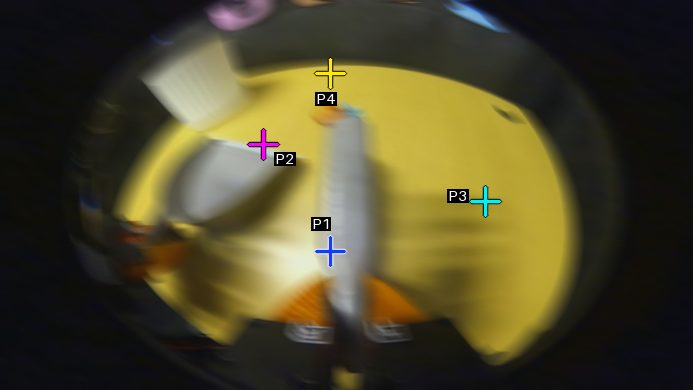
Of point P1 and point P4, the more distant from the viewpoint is point P4.
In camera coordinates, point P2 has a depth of 238 millimetres.
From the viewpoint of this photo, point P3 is 177 millimetres away.
